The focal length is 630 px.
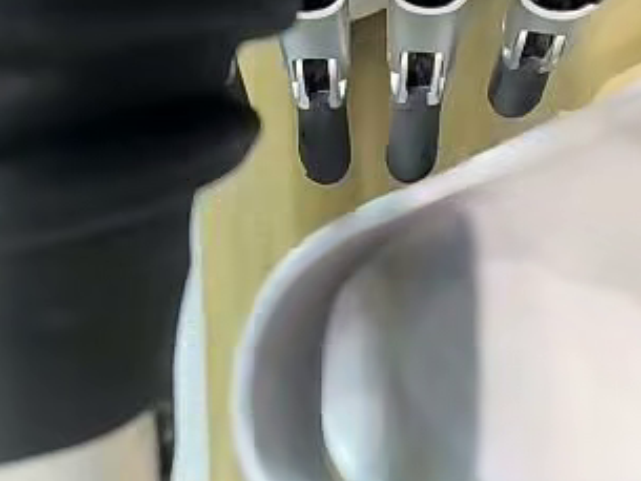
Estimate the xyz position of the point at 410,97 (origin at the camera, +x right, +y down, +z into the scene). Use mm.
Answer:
(20, -31, 134)

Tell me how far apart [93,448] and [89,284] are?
0.051 feet

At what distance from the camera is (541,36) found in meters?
0.12

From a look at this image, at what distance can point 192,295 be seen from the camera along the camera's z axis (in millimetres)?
209

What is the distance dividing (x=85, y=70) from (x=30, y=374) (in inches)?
0.98

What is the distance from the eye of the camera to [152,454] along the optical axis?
2.58 inches

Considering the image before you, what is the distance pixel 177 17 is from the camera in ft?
0.17

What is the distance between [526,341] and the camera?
0.14 m

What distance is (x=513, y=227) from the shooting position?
13.6cm

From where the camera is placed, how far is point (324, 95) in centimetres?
13.3

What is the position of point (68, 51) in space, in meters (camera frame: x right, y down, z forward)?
(-0.018, -0.014, 0.047)

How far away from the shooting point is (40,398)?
5.5cm

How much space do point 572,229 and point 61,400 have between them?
0.353 ft

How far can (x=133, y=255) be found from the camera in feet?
0.18

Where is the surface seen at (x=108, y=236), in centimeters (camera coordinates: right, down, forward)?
(-1.7, 0.0, 5.3)
